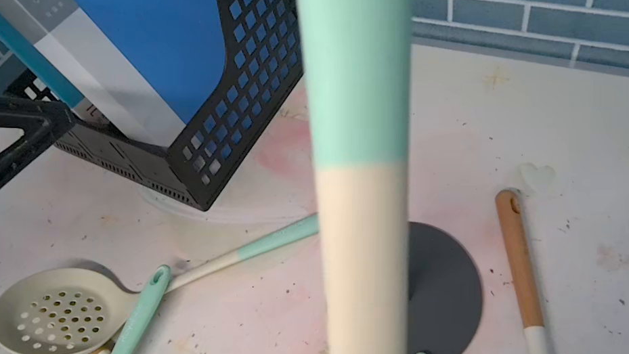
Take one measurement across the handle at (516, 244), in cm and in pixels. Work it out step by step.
Actual span ≈ 12.1 cm
Endpoints: (505, 190), (533, 326)
Span in pixels = √((533 − 505)² + (326 − 190)²) = 139 px
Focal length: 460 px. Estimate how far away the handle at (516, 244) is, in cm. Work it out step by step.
Depth = focal length × actual span / span in pixels = 460 × 12.1 / 139 = 40.0 cm
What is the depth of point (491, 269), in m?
0.421
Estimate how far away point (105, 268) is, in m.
0.483
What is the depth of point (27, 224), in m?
0.530
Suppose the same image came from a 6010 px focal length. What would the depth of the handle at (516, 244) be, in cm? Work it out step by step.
Depth = focal length × actual span / span in pixels = 6010 × 12.1 / 139 = 523.2 cm
